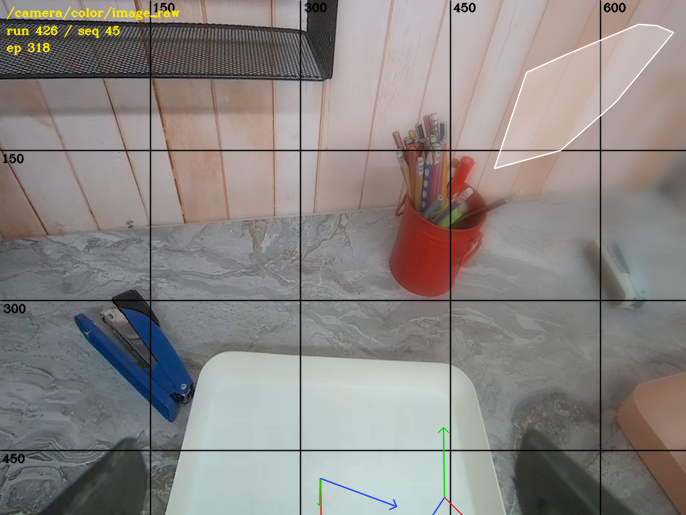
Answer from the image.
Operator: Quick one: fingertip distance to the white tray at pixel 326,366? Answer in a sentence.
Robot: The white tray at pixel 326,366 lies roughly 30.2 centimetres from the fingertips.
